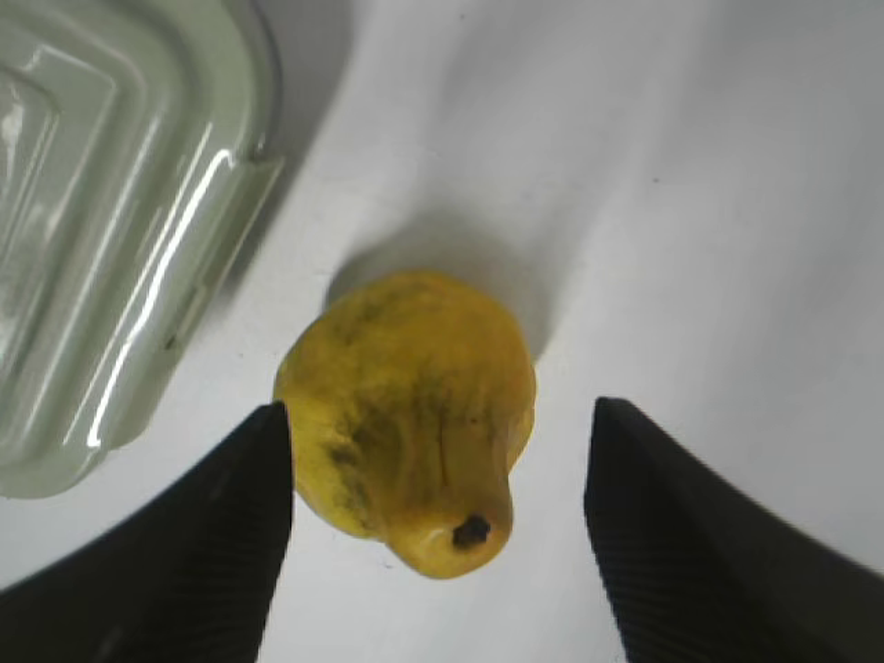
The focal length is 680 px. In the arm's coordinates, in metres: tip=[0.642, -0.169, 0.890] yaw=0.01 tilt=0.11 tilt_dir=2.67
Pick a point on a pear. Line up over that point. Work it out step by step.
Pear: at (409, 415)
Where the gripper would land: (452, 354)
Error right in the picture ~ -0.008 m
Error up in the picture ~ -0.008 m
Picture right, in the arm's axes = (cos(yaw), sin(yaw)) = (cos(0.01), sin(0.01)) = (1.000, 0.010)
Picture up, in the arm's axes = (-sin(yaw), cos(yaw)) = (-0.010, 1.000)
Move = error right * picture right + error up * picture up = -0.008 * (1.000, 0.010) + (-0.008) * (-0.010, 1.000) = (-0.008, -0.008) m
New position = tip + move = (0.642, -0.169) + (-0.008, -0.008) = (0.634, -0.177) m
Length of the move = sqrt((-0.008)**2 + (-0.008)**2) = 0.011 m
Lined up already (within 0.02 m)? 0.011 < 0.02, so yes
